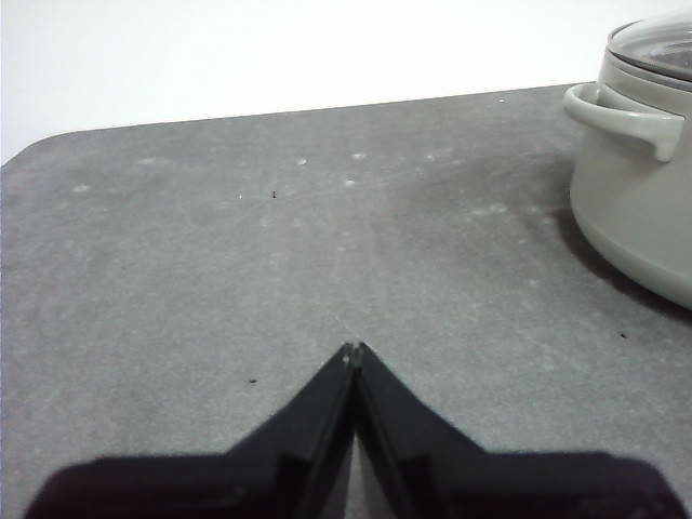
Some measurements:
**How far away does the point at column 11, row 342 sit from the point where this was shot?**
Along the camera's viewing axis, the point at column 11, row 342 is 32.4cm out.

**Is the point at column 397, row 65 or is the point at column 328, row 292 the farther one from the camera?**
Between the point at column 397, row 65 and the point at column 328, row 292, the object deeper in the scene is the point at column 397, row 65.

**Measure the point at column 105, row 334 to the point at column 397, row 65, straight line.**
The estimated distance from the point at column 397, row 65 to the point at column 105, row 334 is 54.8cm.

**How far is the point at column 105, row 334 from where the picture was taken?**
The picture puts the point at column 105, row 334 at a depth of 32.5cm.

